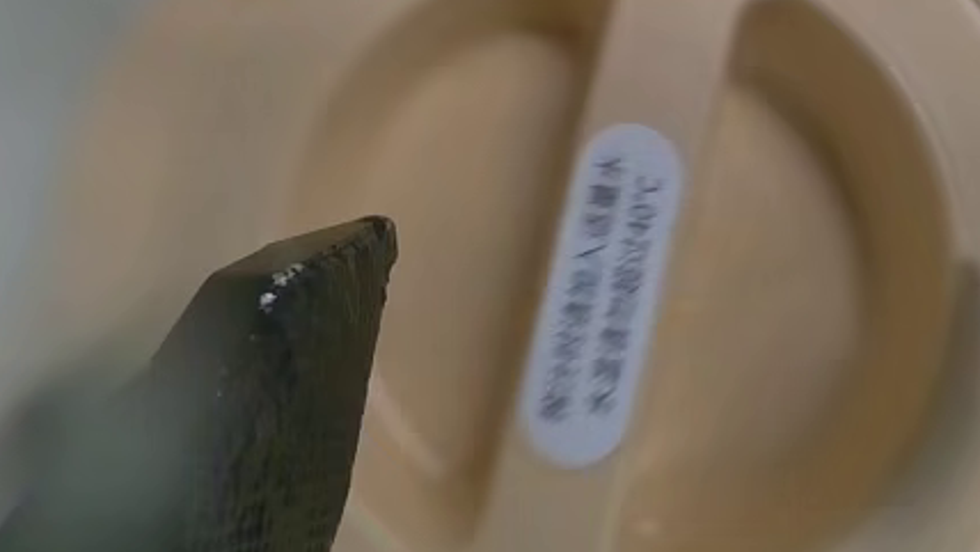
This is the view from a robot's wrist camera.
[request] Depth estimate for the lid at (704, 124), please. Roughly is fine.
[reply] 0.11 m.
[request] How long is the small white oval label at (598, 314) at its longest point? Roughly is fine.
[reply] 0.04 m.
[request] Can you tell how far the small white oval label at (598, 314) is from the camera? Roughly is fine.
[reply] 0.10 m.
